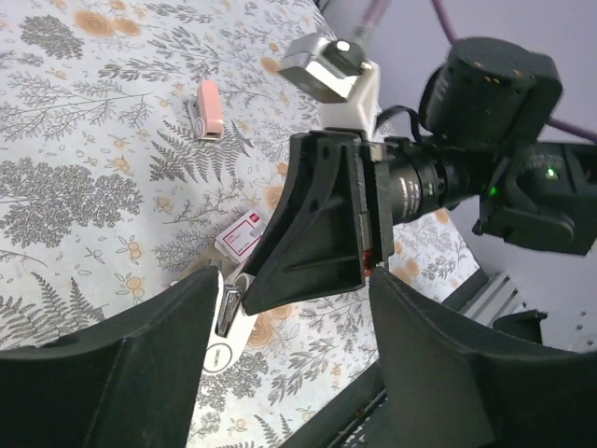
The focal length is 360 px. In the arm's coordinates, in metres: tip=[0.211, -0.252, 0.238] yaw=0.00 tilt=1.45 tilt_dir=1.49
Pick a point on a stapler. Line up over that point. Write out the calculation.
Stapler: at (222, 322)
Where the gripper would land: (147, 364)
Gap right in the picture ≈ 0.011 m
Gap up in the picture ≈ 0.006 m
Picture right, in the arm's axes = (cos(yaw), sin(yaw)) = (cos(0.00), sin(0.00)) = (1.000, 0.000)
Picture up, in the arm's axes = (-sin(yaw), cos(yaw)) = (0.000, 1.000)
Move = gap right × picture right + gap up × picture up = 0.011 × (1.000, 0.000) + 0.006 × (0.000, 1.000) = (0.011, 0.006) m
Goal = tip + move = (0.211, -0.252) + (0.011, 0.006) = (0.222, -0.246) m
Distance to move = √(0.011² + 0.006²) = 0.013 m
Lined up already (within 0.02 m)? 0.013 < 0.02, so yes
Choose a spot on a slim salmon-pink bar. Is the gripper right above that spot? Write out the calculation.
Slim salmon-pink bar: at (210, 105)
Where the gripper would land: (147, 364)
Gap right in the picture ≈ 0.001 m
Gap up in the picture ≈ 0.288 m
Picture right, in the arm's axes = (cos(yaw), sin(yaw)) = (cos(0.00), sin(0.00)) = (1.000, 0.000)
Picture up, in the arm's axes = (-sin(yaw), cos(yaw)) = (0.000, 1.000)
Move = gap right × picture right + gap up × picture up = 0.001 × (1.000, 0.000) + 0.288 × (0.000, 1.000) = (0.001, 0.288) m
Goal = tip + move = (0.211, -0.252) + (0.001, 0.288) = (0.212, 0.036) m
Distance to move = √(0.001² + 0.288²) = 0.288 m
Lined up (within 0.02 m)? 0.288 ≥ 0.02, so no
